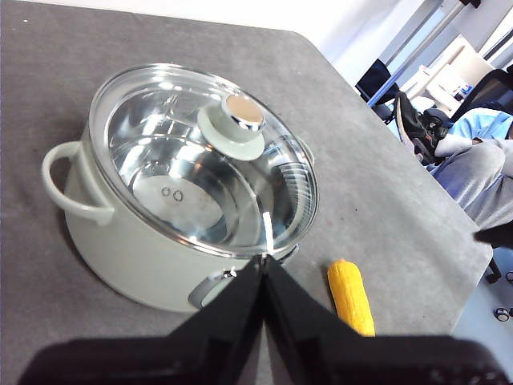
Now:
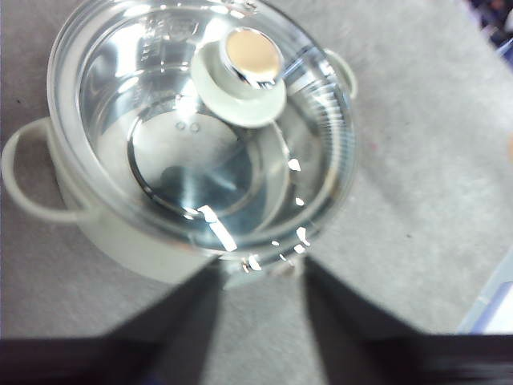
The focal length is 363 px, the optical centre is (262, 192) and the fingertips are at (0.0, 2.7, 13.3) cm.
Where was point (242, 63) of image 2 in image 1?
[237, 113]
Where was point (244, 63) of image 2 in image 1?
[238, 114]
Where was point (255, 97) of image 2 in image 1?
[243, 139]
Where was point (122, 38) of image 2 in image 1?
[144, 103]
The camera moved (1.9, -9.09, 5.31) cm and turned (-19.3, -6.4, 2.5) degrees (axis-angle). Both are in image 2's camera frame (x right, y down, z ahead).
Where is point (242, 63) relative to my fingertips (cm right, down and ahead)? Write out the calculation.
Same point in image 1: (237, 113)
Lens distortion: small
Without the rotation = (237, 113) rotated by (19.3, 6.4, -2.5) degrees = (270, -30)
Parallax in y = -30 − 63 = -93 px
Pixels from centre = -30 − 192 = -222 px
Depth = (focal length × move down − pixels from centre × move ahead) / parallax = (363 × (-9.09) − (-222) × 5.31) / (-93) = (-3299.67 − (-1178.82)) / (-93) = -2120.85 / (-93) = 22.8 cm
Right of the camera = (x − centre x) × depth / focal length = (242 − 262) × 22.8 / 363 = -1.3 cm
Down from the camera = (y − centre y) × depth / focal length = (63 − 192) × 22.8 / 363 = -8.1 cm
Offset = (right, down, depth) − fingertips = (-1.3, -8.1, 22.8) − (0.0, 2.7, 13.3) = (-1.3, -10.8, 9.5) cm
If I closed now, would that point be between the fingertips? no
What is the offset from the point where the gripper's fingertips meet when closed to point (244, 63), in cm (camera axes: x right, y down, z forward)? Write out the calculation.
Same point in image 1: (238, 114)
Lens distortion: small
Without the rotation = (238, 114) rotated by (19.3, 6.4, -2.5) degrees = (272, -29)
Parallax in y = -29 − 63 = -92 px
Pixels from centre = -29 − 192 = -221 px
Depth = (focal length × move down − pixels from centre × move ahead) / parallax = (363 × (-9.09) − (-221) × 5.31) / (-92) = (-3299.67 − (-1173.51)) / (-92) = -2126.16 / (-92) = 23.1 cm
Right of the camera = (x − centre x) × depth / focal length = (244 − 262) × 23.1 / 363 = -1.1 cm
Down from the camera = (y − centre y) × depth / focal length = (63 − 192) × 23.1 / 363 = -8.2 cm
Offset = (right, down, depth) − fingertips = (-1.1, -8.2, 23.1) − (0.0, 2.7, 13.3) = (-1.1, -10.9, 9.8) cm
If I closed now, would that point be between the fingertips? no
